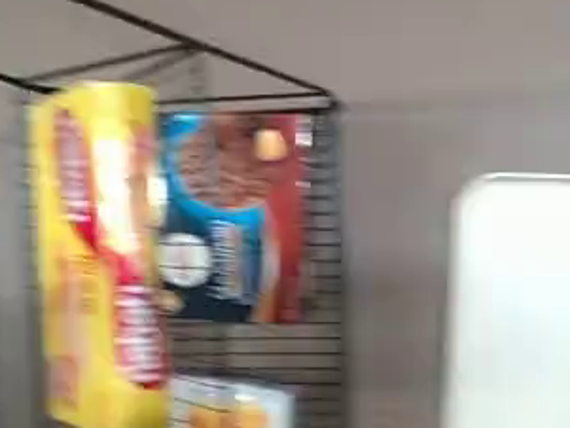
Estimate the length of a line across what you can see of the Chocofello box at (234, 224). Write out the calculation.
Physical size ~ 15.2 cm
Edges: (233, 321), (236, 114)
Size in pixels = sqrt((236 - 233)**2 + (321 - 114)**2) = 207 px
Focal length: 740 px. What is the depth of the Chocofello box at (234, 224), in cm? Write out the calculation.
Distance from the camera = focal length * physical size / size in pixels = 740 * 15.2 / 207 = 54.3 cm
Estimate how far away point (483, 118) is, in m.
0.57
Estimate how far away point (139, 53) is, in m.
0.60
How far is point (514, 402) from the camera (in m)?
0.59
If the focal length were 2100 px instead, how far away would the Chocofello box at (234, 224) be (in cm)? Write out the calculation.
Distance from the camera = focal length * physical size / size in pixels = 2100 * 15.2 / 207 = 154.2 cm
